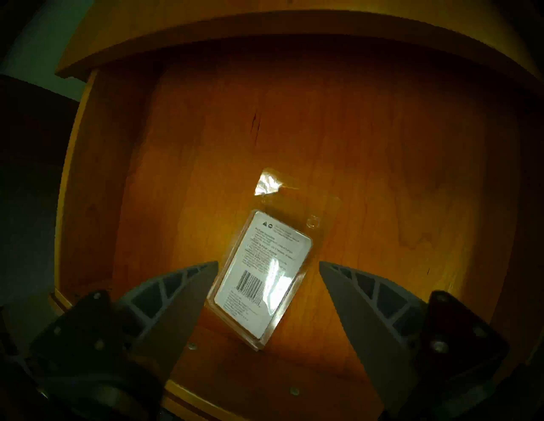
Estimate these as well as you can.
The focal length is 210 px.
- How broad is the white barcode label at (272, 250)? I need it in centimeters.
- Close to 5.7 centimeters.
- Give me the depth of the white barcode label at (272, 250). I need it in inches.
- Roughly 6.8 inches from the viewpoint.
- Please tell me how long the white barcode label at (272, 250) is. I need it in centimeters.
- I'd say 9.6 centimeters.
